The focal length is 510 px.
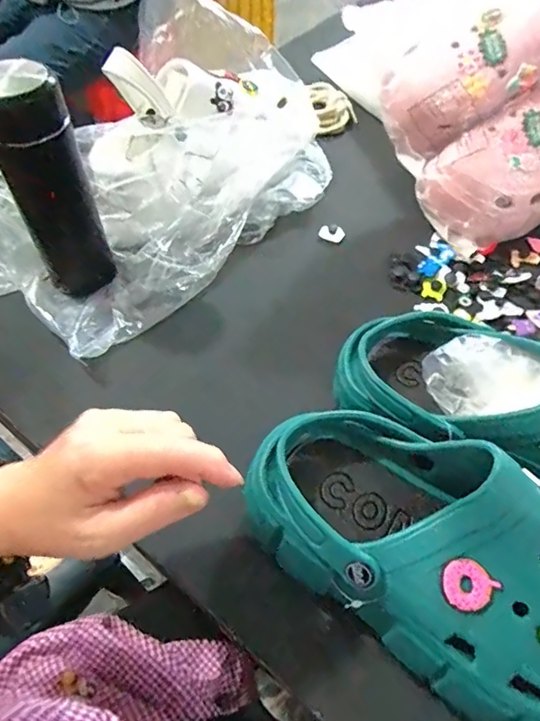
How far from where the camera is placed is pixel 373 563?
0.931 ft

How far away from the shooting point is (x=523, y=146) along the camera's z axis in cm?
50.0

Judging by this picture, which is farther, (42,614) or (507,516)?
(42,614)

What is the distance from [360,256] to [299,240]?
0.069 m

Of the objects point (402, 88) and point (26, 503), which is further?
point (402, 88)

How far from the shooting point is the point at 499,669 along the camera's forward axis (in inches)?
10.81

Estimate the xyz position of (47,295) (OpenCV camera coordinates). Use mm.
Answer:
(-219, -64, 494)

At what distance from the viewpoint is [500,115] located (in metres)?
0.508

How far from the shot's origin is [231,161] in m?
0.530

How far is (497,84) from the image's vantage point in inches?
19.26

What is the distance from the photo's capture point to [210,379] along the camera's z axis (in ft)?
1.647

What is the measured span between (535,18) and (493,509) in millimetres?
446

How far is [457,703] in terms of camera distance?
0.955 ft

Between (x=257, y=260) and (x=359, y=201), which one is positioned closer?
(x=257, y=260)

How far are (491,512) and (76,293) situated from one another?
0.426 metres

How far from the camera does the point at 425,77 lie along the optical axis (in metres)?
0.490

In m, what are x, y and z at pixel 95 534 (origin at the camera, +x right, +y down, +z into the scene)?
(-0.084, 0.083, 0.242)

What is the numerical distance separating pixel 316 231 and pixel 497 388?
0.285m

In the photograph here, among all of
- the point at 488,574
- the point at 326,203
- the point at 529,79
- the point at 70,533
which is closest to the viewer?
the point at 70,533

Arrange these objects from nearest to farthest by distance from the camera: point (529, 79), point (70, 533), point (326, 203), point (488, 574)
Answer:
point (70, 533)
point (488, 574)
point (529, 79)
point (326, 203)

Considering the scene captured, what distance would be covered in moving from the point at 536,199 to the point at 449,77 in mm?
149

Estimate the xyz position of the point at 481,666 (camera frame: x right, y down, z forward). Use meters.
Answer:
(0.113, 0.164, 0.276)

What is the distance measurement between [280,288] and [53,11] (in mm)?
1172
